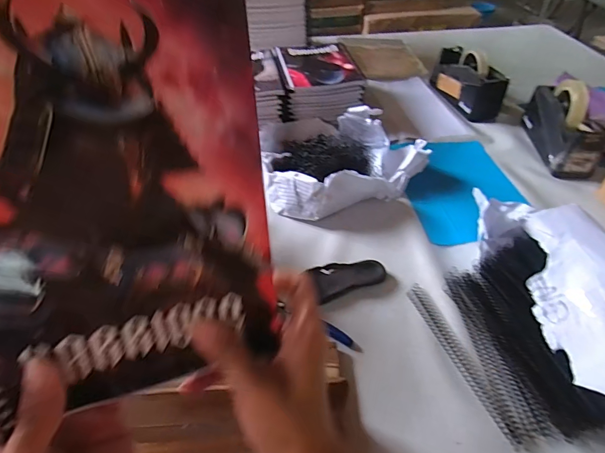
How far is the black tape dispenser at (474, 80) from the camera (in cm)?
90.7
